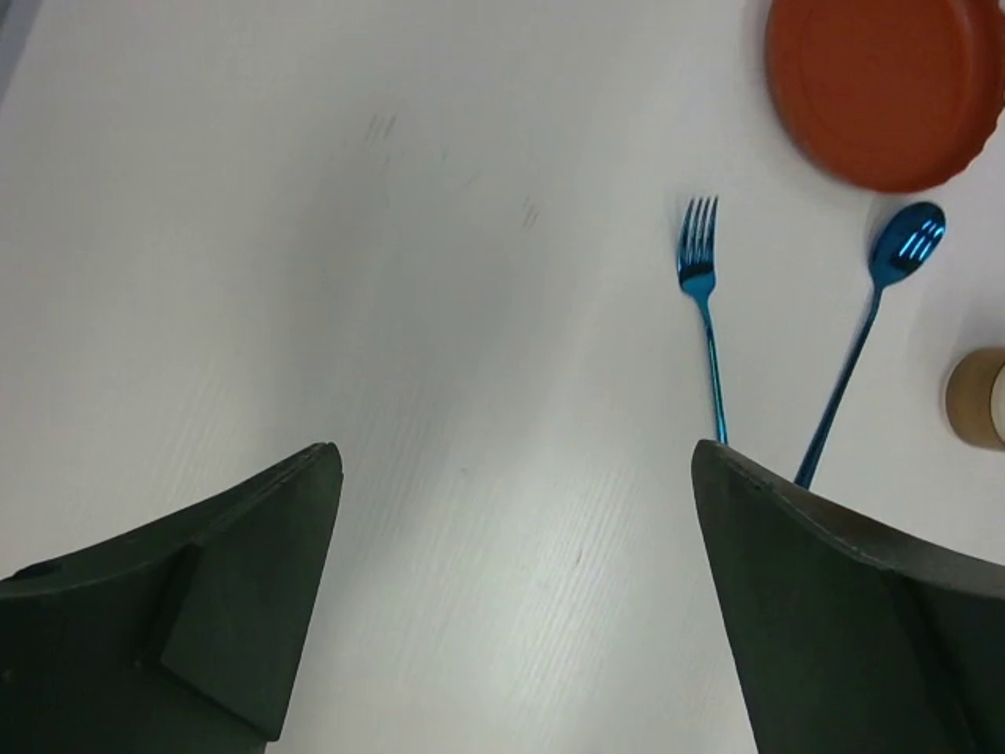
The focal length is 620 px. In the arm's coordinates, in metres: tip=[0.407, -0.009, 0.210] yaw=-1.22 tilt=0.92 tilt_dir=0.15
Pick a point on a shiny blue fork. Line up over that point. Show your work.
Shiny blue fork: pixel (696, 250)
Spot straight below the gripper: (429, 420)
Gap right in the image: about 0.156 m
Gap up in the image: about 0.100 m
Image right, in the arm's axes = (cos(yaw), sin(yaw)) = (cos(-1.22), sin(-1.22)) = (0.344, -0.939)
Image up, in the arm's axes = (-sin(yaw), cos(yaw)) = (0.939, 0.344)
Move = gap right * image right + gap up * image up = 0.156 * (0.344, -0.939) + 0.100 * (0.939, 0.344) = (0.148, -0.112) m
New position = tip + move = (0.407, -0.009) + (0.148, -0.112) = (0.555, -0.121) m
Length of the move = sqrt(0.148^2 + (-0.112)^2) = 0.186 m
Already lined up (within 0.02 m)? 0.186 >= 0.02, so no
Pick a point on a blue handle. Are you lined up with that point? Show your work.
Blue handle: pixel (814, 451)
Spot straight below the gripper: (429, 420)
Gap right in the image: about 0.242 m
Gap up in the image: about -0.023 m
Image right, in the arm's axes = (cos(yaw), sin(yaw)) = (cos(-1.22), sin(-1.22)) = (0.344, -0.939)
Image up, in the arm's axes = (-sin(yaw), cos(yaw)) = (0.939, 0.344)
Move = gap right * image right + gap up * image up = 0.242 * (0.344, -0.939) + (-0.023) * (0.939, 0.344) = (0.062, -0.235) m
New position = tip + move = (0.407, -0.009) + (0.062, -0.235) = (0.469, -0.244) m
Length of the move = sqrt(0.062^2 + (-0.235)^2) = 0.243 m
Lined up (within 0.02 m)? 0.243 >= 0.02, so no
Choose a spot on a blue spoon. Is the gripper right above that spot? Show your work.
Blue spoon: pixel (908, 239)
Spot straight below the gripper: (429, 420)
Gap right in the image: about 0.294 m
Gap up in the image: about 0.111 m
Image right, in the arm's axes = (cos(yaw), sin(yaw)) = (cos(-1.22), sin(-1.22)) = (0.344, -0.939)
Image up, in the arm's axes = (-sin(yaw), cos(yaw)) = (0.939, 0.344)
Move = gap right * image right + gap up * image up = 0.294 * (0.344, -0.939) + 0.111 * (0.939, 0.344) = (0.205, -0.238) m
New position = tip + move = (0.407, -0.009) + (0.205, -0.238) = (0.612, -0.247) m
Length of the move = sqrt(0.205^2 + (-0.238)^2) = 0.314 m
Lined up (within 0.02 m)? 0.314 >= 0.02, so no
